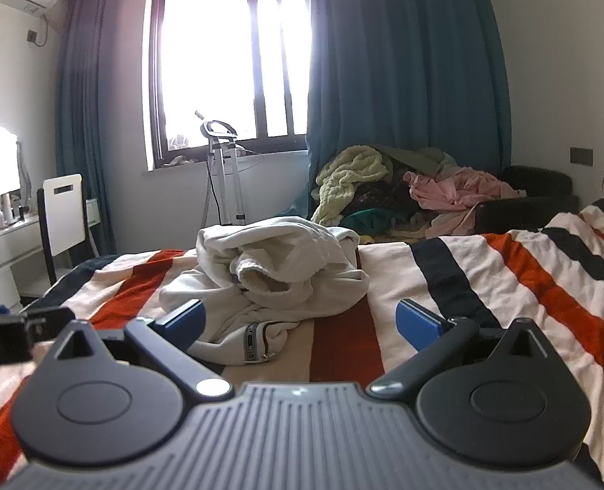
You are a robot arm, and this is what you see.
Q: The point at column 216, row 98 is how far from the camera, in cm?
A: 180.4 centimeters
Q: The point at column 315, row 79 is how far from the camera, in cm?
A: 153.2 centimeters
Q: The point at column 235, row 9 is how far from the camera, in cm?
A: 157.7 centimeters
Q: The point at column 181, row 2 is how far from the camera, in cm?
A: 153.6 centimeters
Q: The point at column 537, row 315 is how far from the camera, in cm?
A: 36.3 centimeters
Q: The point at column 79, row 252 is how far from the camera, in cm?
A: 160.8 centimeters
